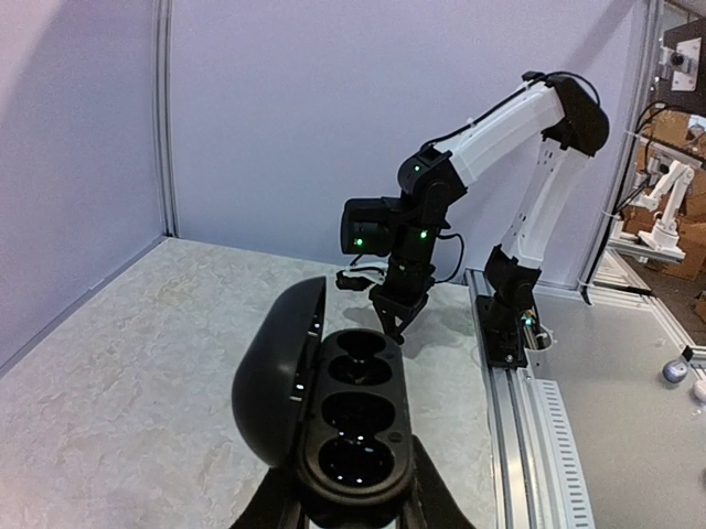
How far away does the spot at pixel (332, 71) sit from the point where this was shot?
67.6 cm.
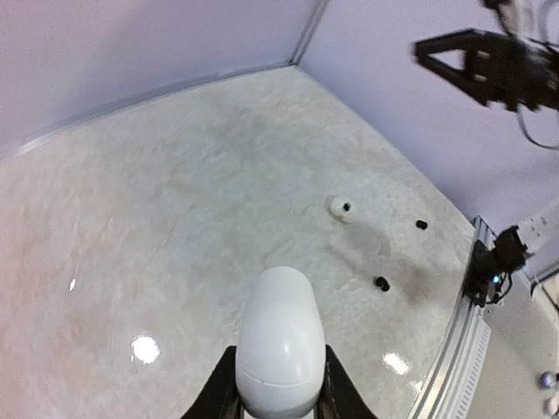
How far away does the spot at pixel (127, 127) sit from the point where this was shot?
46.7 cm.
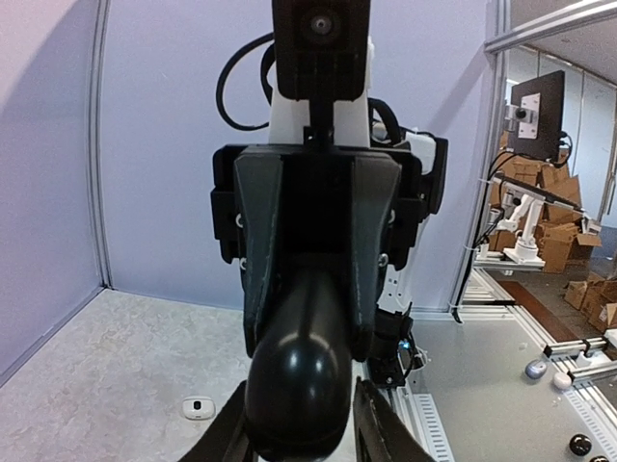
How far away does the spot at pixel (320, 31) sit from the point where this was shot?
10.4 cm.
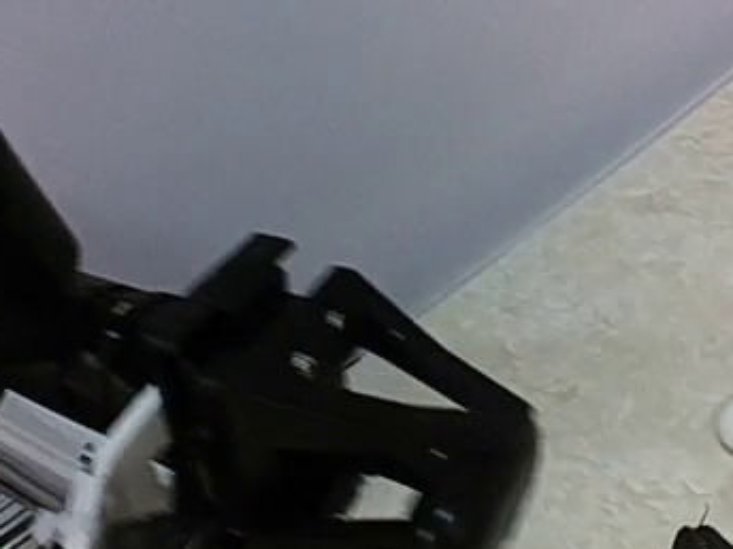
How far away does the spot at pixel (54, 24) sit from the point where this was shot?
49.7 cm.
